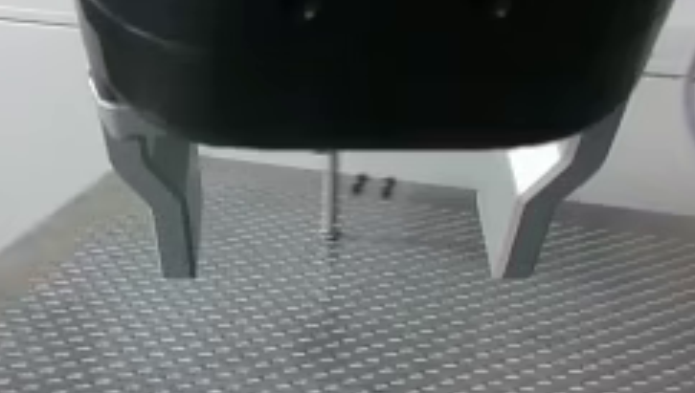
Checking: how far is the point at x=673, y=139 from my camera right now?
1.215 m

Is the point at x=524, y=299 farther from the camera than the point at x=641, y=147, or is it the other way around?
the point at x=641, y=147

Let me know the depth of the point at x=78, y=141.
1.483 m

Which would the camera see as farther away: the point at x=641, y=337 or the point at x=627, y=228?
the point at x=627, y=228

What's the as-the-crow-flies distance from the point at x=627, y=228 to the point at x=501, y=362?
0.291 m

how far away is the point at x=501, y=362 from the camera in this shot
0.599 m

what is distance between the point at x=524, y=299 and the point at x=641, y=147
0.619 m

